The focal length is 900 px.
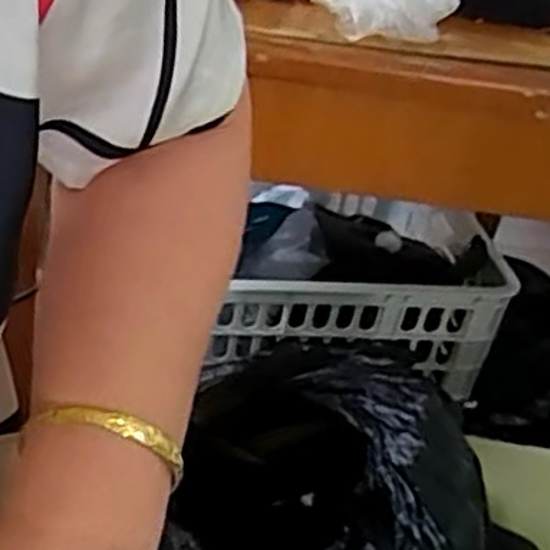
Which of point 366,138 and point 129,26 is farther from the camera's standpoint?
point 366,138

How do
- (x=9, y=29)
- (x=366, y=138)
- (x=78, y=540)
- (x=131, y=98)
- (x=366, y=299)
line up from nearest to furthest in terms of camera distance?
(x=9, y=29) → (x=78, y=540) → (x=131, y=98) → (x=366, y=138) → (x=366, y=299)

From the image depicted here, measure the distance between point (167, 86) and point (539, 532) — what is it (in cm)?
64.2

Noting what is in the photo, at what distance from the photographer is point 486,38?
0.673m

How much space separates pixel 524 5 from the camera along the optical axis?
712 millimetres

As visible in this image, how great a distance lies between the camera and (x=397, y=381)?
73.0 centimetres

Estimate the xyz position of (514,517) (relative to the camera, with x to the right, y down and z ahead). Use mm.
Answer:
(211, 217, 835)

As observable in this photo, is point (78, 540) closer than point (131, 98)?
Yes

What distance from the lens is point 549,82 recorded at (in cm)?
64.4

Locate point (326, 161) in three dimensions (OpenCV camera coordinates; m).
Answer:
(0.038, -0.086, 0.700)

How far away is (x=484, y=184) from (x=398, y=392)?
17.1 cm

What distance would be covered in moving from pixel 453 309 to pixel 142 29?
2.473 feet

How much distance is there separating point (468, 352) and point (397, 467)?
38.0 centimetres

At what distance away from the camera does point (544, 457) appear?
85.0 cm

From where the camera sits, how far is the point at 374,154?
0.683m

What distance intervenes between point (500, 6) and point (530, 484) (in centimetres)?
41.6

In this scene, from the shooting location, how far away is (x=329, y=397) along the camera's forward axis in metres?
0.747

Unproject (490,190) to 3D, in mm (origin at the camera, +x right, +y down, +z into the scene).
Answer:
(158, -63, 701)

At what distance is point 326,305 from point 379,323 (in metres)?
0.064

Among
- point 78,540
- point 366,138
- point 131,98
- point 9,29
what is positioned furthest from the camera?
point 366,138

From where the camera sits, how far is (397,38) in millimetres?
633

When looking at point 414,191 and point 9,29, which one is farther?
point 414,191

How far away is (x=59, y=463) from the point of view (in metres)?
0.291
